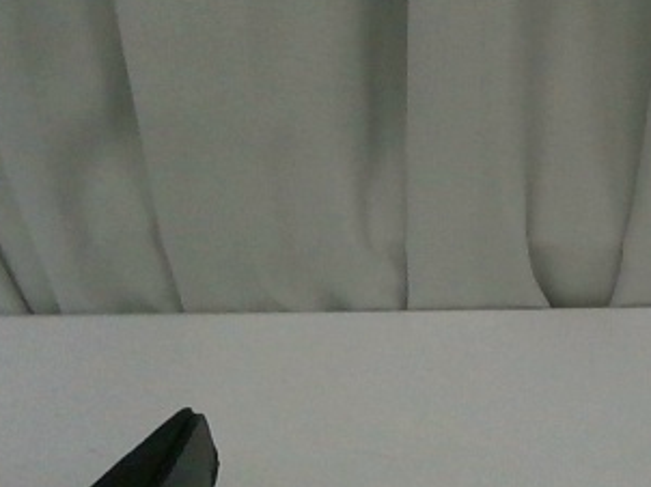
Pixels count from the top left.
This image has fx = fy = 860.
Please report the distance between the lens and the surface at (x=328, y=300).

22.1 inches

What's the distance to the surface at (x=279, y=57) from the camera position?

17.4 inches

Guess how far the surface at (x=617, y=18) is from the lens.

16.7 inches

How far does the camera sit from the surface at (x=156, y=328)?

22.5 inches

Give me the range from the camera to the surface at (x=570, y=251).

20.2 inches

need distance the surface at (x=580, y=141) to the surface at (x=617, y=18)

2.9 inches

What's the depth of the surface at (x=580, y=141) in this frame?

18.3 inches

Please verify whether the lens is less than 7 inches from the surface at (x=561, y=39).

No

